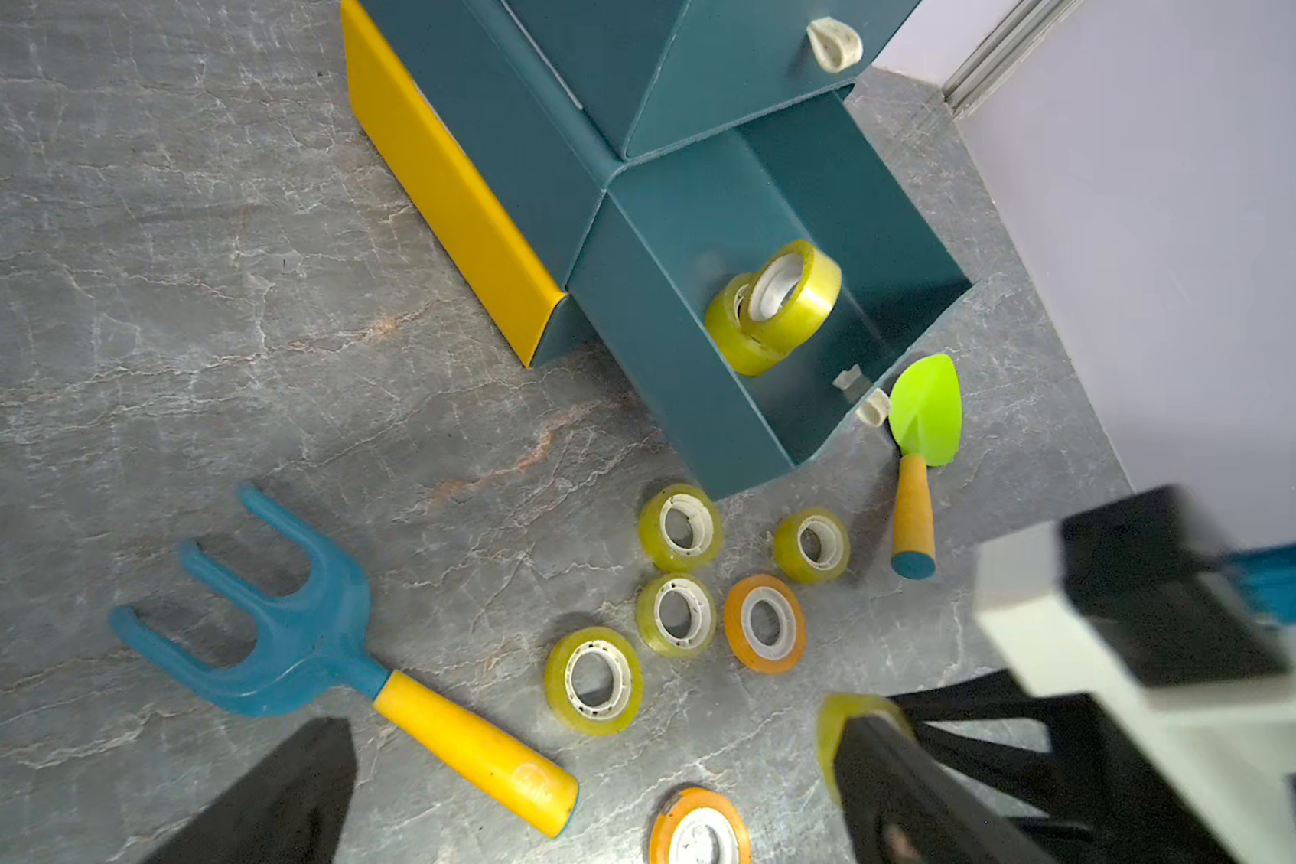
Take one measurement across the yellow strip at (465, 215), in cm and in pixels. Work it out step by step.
True span ≈ 20.1 cm
Opposite edges: (345, 42), (544, 328)
Span in pixels = √((544 - 345)² + (328 - 42)²) = 348 px
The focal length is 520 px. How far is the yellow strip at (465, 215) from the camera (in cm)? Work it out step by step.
Distance = focal length × true span / span in pixels = 520 × 20.1 / 348 = 30.0 cm
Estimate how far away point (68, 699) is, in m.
0.209
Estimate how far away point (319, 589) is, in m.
0.231
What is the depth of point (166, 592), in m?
0.230
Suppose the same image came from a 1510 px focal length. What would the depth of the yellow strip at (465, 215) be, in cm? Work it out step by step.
Distance = focal length × true span / span in pixels = 1510 × 20.1 / 348 = 87.2 cm
